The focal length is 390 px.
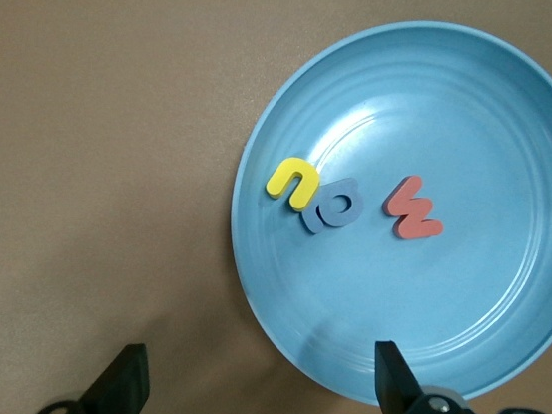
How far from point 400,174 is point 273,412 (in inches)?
5.97

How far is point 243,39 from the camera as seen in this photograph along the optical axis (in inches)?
7.98

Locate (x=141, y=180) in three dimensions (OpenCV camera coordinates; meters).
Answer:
(-0.070, -0.014, 0.202)

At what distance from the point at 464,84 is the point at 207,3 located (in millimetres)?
144

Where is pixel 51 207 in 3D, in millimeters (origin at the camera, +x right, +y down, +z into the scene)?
(-114, 0, 199)

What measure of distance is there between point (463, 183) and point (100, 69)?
203 millimetres

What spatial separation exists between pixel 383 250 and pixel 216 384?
11.8 cm

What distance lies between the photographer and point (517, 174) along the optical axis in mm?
214

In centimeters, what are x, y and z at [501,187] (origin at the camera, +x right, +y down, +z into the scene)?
(12.9, -1.1, 21.5)

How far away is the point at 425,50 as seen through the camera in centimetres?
19.7

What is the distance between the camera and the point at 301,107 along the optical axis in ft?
0.64

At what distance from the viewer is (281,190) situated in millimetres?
196

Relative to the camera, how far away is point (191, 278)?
208 millimetres

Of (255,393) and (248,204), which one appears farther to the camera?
(255,393)

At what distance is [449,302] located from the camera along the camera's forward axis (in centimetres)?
21.6

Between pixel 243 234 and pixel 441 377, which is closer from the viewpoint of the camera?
pixel 243 234

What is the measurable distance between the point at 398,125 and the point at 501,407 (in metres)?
0.18

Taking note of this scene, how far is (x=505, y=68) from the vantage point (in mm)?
196

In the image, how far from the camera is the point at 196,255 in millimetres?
207

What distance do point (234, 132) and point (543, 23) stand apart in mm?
190
